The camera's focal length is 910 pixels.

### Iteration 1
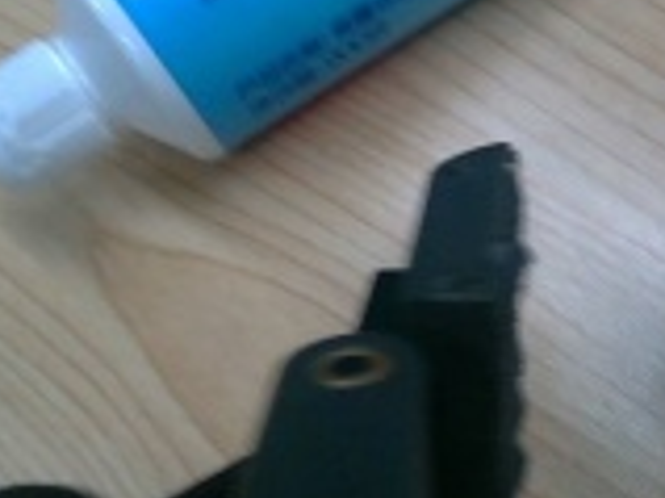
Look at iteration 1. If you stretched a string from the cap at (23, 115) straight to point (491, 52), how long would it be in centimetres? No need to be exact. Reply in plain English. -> From the cap at (23, 115) to point (491, 52) it is 7 centimetres.
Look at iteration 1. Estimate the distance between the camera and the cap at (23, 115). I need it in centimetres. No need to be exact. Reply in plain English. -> The z-distance from the camera to the cap at (23, 115) is 14 centimetres.

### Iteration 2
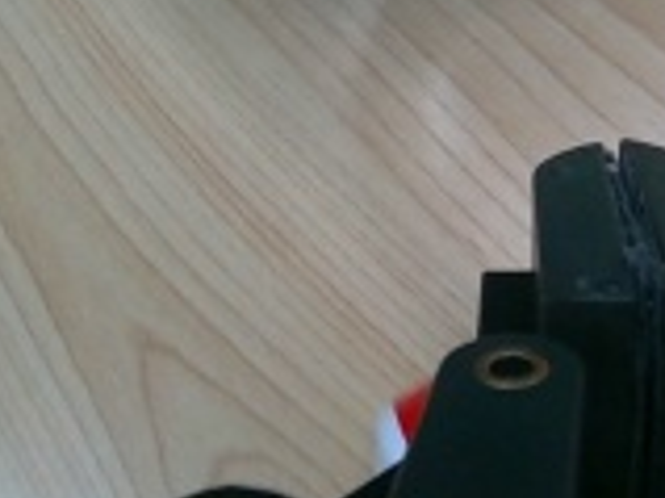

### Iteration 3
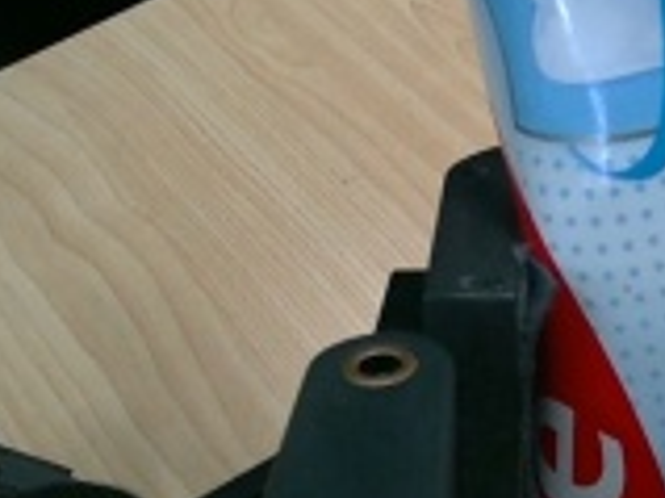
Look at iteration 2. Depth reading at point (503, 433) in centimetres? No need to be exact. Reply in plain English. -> In camera coordinates, point (503, 433) has a depth of 6 centimetres.

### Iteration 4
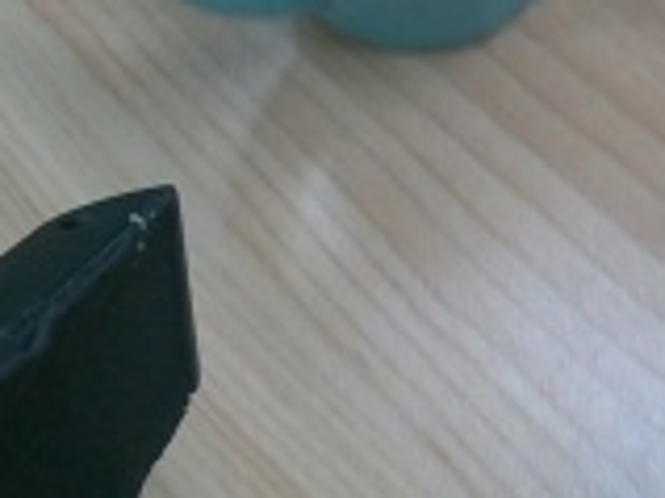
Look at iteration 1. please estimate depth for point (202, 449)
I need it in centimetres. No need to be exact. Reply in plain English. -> Point (202, 449) has a depth from the camera of 14 centimetres.
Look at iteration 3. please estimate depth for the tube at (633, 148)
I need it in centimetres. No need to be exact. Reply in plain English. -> The tube at (633, 148) sits 7 centimetres from the camera.
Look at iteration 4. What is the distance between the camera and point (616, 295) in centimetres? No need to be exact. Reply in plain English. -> Point (616, 295) appears at a camera distance of 16 centimetres.
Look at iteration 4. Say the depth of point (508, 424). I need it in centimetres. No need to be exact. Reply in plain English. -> The image puts point (508, 424) at a depth of 16 centimetres.
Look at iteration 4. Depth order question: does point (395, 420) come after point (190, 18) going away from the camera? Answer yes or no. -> no
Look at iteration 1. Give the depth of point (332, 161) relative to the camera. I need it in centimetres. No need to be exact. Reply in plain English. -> Point (332, 161) sits 15 centimetres from the camera.
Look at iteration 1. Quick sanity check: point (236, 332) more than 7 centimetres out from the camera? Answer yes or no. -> yes
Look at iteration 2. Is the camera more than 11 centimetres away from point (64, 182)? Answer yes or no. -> yes
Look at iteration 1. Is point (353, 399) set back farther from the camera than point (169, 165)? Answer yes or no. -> no
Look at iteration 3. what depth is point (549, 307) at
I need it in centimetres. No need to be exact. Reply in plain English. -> The camera is separated from point (549, 307) by 8 centimetres.
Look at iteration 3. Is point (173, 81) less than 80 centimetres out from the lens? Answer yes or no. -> yes
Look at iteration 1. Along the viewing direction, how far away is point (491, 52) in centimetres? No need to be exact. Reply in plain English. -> Point (491, 52) is at a depth of 15 centimetres.
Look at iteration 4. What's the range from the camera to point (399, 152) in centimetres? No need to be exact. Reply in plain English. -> From where the picture was taken, point (399, 152) is about 19 centimetres away.
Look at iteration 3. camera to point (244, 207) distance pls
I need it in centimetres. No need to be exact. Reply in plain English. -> The depth of point (244, 207) is 37 centimetres.
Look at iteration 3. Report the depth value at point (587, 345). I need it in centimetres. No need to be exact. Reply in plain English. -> From the lens, point (587, 345) is about 8 centimetres away.
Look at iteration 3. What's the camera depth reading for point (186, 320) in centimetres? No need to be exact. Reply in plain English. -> Point (186, 320) appears at a camera distance of 34 centimetres.
